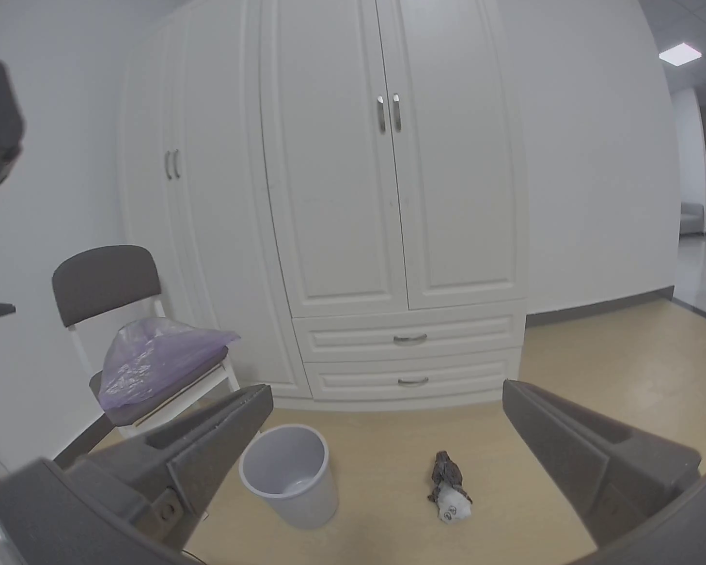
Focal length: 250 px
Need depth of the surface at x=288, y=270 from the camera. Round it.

About 82 cm.

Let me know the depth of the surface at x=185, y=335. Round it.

About 69 cm.

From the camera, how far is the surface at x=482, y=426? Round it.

About 77 cm.

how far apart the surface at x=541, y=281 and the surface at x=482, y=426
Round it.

About 91 cm.

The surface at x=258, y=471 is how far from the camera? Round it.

About 58 cm.

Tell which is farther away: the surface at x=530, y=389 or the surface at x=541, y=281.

The surface at x=541, y=281.

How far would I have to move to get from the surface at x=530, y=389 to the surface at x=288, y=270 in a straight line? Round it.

About 80 cm.

